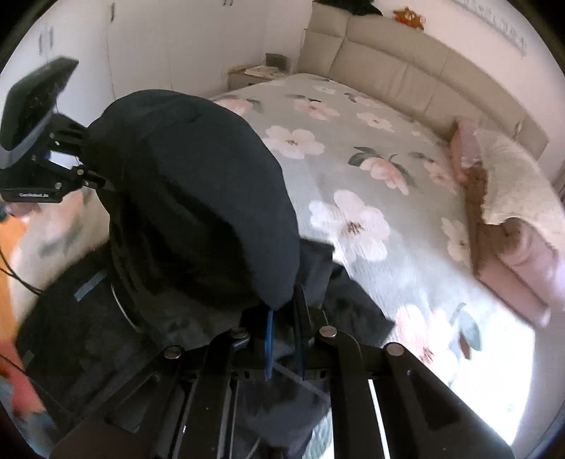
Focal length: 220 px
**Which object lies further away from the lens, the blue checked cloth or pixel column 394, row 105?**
Not in view

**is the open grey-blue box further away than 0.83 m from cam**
No open grey-blue box in this image

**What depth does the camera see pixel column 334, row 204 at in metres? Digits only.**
0.50

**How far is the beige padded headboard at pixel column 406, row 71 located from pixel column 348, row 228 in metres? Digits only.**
1.24

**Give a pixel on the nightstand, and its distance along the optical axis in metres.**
column 240, row 81, 1.35 m

